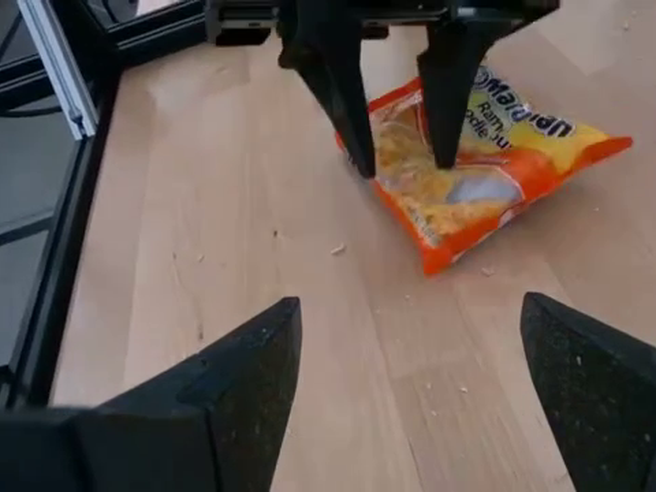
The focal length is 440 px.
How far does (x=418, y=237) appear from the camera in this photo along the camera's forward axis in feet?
0.743

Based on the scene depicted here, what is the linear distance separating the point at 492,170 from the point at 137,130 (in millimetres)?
311

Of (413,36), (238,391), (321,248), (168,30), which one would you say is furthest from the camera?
(168,30)

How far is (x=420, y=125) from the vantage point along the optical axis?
27.7cm

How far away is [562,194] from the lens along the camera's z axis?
23.5 cm

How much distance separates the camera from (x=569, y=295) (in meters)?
0.200

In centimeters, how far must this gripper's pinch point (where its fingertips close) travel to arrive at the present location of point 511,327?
11.4

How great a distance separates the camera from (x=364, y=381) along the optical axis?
0.207 meters

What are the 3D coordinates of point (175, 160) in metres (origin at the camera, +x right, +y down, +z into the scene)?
(-0.117, -0.066, 0.358)

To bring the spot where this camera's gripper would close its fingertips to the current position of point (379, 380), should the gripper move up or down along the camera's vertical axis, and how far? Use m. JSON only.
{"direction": "down", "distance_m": 0.044}

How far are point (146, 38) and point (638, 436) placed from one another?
526mm

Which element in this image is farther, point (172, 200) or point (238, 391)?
point (172, 200)

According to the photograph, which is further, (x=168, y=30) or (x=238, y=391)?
(x=168, y=30)

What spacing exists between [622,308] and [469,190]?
91 mm

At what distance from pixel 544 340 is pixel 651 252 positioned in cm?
15.6

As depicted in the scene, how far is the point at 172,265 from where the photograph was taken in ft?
0.951

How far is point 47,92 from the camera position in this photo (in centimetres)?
47.7

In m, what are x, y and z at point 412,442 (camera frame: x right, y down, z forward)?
(0.035, 0.082, 0.185)

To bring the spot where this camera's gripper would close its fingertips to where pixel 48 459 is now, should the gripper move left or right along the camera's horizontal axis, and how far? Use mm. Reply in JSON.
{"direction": "left", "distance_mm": 43}

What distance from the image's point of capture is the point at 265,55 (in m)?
0.419

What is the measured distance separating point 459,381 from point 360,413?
1.83 inches

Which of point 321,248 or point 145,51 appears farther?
point 145,51

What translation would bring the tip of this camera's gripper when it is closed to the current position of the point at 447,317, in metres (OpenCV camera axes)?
(0.038, 0.016, 0.106)

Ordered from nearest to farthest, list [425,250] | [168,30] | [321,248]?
[425,250]
[321,248]
[168,30]

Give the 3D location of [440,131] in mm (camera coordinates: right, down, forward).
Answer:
(62, -62, 239)

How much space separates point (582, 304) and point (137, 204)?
0.299 meters

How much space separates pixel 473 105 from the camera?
27.1 cm
